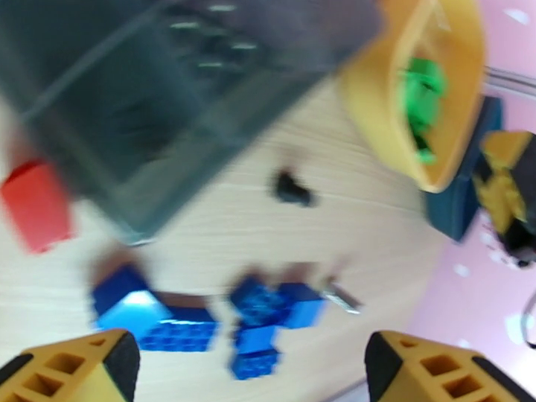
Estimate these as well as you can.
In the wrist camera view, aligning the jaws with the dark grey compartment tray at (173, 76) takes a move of 32 mm left and 74 mm up.
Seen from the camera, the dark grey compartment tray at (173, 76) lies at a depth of 113 mm.
